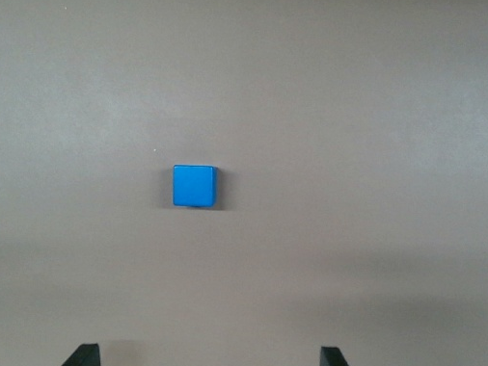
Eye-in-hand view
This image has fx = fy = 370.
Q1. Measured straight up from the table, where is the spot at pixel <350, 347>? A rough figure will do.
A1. It's 0 cm up.

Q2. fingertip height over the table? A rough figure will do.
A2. The drop is 35 cm.

